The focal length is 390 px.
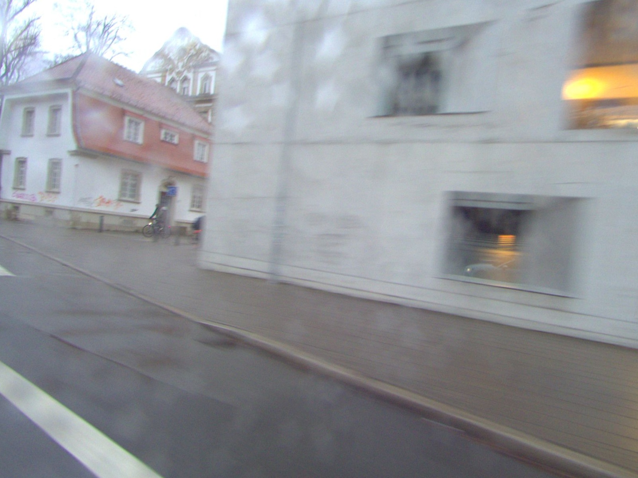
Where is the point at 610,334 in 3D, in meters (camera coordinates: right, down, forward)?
(5.55, 1.74, 7.08)

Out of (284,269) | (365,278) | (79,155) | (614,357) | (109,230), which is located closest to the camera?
(614,357)

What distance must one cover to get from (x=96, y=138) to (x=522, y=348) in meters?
25.3

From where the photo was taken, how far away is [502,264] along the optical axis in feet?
28.3

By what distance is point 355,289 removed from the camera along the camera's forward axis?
388 inches

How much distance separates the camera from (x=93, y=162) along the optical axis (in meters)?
24.0

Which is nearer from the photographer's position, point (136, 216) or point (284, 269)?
point (284, 269)

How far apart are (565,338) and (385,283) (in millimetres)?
3933

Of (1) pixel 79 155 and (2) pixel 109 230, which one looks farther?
(2) pixel 109 230

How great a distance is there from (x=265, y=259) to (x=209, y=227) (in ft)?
7.95

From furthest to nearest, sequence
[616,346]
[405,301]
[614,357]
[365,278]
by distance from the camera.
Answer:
[365,278]
[405,301]
[616,346]
[614,357]

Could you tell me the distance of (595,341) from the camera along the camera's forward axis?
7188 millimetres

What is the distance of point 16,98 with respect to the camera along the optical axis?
26543 millimetres

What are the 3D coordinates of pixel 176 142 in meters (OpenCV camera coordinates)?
(-10.07, -6.57, 29.03)

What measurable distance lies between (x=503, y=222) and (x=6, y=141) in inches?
1217

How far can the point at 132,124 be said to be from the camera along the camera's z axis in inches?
1031

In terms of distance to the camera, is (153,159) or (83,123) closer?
(83,123)

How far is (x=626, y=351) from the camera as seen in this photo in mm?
6726

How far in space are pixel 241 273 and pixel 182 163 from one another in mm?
19958

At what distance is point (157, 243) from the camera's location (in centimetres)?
2029

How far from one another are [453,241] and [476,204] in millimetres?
999

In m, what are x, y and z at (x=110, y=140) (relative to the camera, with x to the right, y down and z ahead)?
(-12.50, -5.68, 24.82)

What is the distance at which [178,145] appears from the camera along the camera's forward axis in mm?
29271
